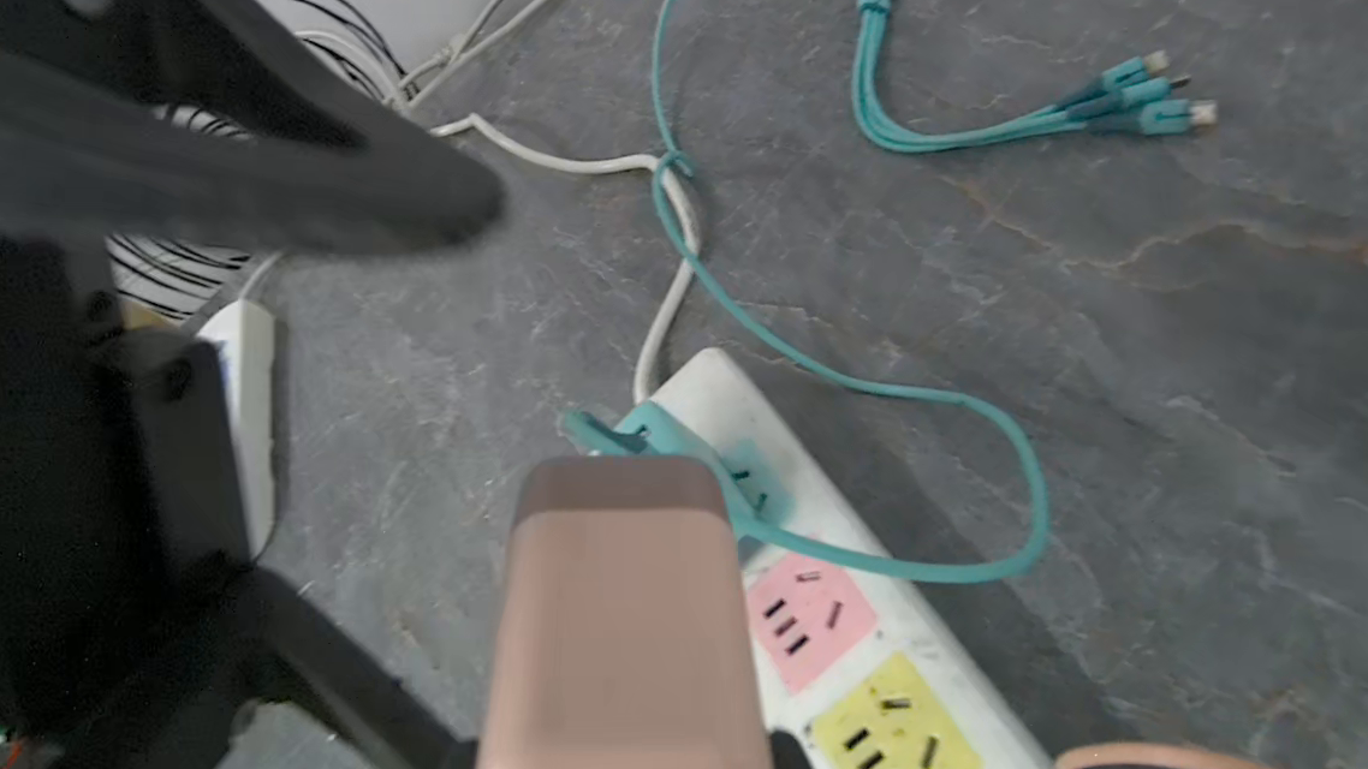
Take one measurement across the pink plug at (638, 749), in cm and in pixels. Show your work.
Physical size ≈ 2.5 cm
Edges: (479, 749), (771, 749)
Size in pixels = 771 − 479 = 292 px
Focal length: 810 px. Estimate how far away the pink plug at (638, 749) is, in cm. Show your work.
Distance = focal length × physical size / size in pixels = 810 × 2.5 / 292 = 6.9 cm
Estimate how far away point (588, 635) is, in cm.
7.7
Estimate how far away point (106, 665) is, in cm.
14.3
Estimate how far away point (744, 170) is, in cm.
39.8
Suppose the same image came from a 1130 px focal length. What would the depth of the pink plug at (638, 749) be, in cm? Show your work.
Distance = focal length × physical size / size in pixels = 1130 × 2.5 / 292 = 9.7 cm
